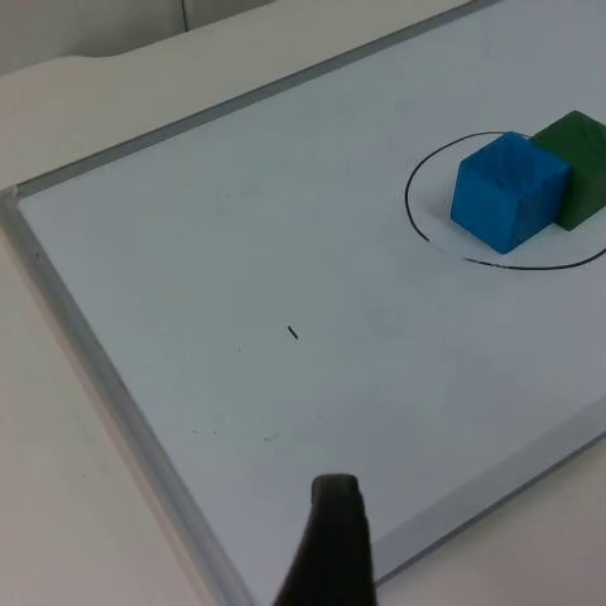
**Is the pixel column number of the green cube at pixel (597,152) higher than that of the image's centre column? Format: JSON**
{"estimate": "yes"}

**Suppose the image is mirrored across its horizontal midline. Is the blue cube at pixel (513,182) then right or left of centre? Format: JSON**
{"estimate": "right"}

